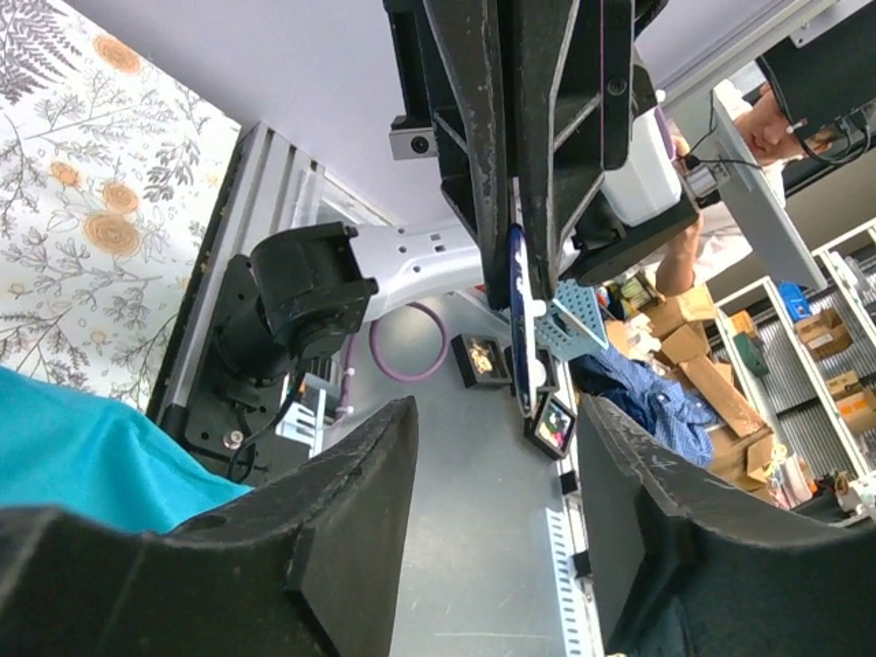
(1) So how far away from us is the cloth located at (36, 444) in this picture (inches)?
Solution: About 13.6 in
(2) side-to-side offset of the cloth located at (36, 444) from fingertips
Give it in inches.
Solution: Left by 11.0 in
